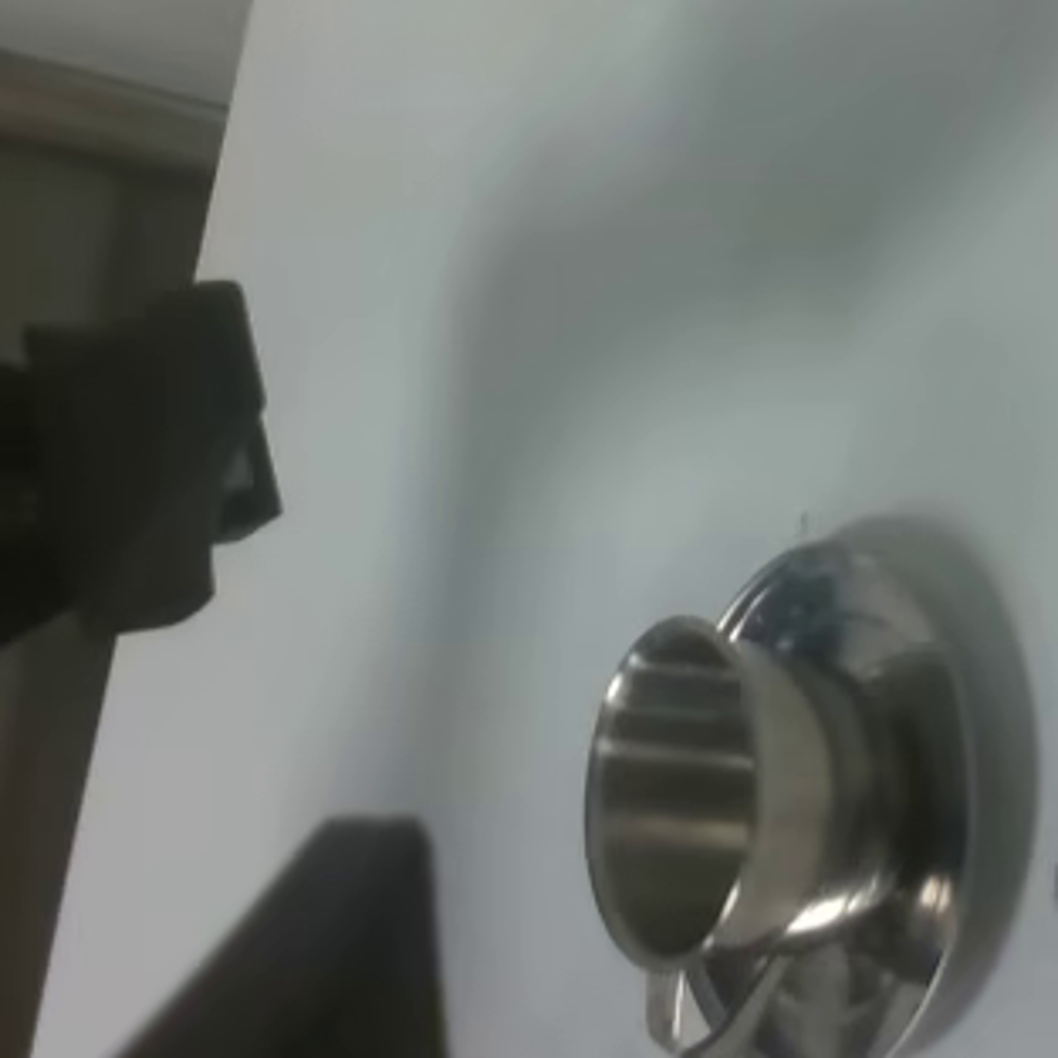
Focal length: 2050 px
### how wide the cup at (735, 809) is (inches)? Roughly is fine. Return JSON.
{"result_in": 2}

### The handle at (704, 1056) is how far from the camera (inches)? Roughly is fine. Return JSON.
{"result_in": 14}

### What distance separates the cup at (735, 809) from the camera (inches)? Roughly is fine. Return JSON.
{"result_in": 13}

